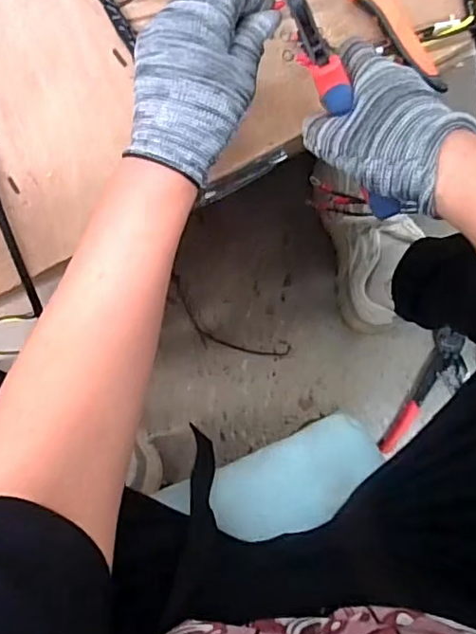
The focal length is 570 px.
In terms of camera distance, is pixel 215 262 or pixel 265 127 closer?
pixel 265 127

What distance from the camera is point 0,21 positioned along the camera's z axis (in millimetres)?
419

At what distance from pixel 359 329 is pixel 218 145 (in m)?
0.489

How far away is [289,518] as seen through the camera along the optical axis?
51.5 cm

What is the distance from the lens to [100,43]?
0.419 meters

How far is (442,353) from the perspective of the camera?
2.508 ft

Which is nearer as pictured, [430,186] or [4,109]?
[430,186]

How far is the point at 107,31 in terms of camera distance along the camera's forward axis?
0.417 meters

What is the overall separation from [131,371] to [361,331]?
51.3cm

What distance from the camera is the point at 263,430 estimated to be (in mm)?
790

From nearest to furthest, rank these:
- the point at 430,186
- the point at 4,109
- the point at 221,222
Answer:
the point at 430,186
the point at 4,109
the point at 221,222

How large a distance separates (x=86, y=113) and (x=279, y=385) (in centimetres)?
46.7

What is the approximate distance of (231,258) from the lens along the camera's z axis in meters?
0.749

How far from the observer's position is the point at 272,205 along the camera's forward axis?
2.403 feet

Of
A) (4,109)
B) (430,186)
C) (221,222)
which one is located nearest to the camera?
(430,186)

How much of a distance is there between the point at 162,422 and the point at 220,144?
0.517m

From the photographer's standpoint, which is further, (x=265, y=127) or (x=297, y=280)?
(x=297, y=280)

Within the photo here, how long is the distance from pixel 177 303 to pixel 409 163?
48.6 centimetres

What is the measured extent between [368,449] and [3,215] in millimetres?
378

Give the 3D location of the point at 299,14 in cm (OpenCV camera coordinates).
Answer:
(3.7, -18.6, 33.2)

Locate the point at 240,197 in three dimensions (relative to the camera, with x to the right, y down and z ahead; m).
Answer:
(0.002, -0.159, 0.727)

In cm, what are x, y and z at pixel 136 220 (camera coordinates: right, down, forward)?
(-5.9, -5.6, 31.6)

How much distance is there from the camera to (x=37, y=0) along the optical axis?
41.6 centimetres
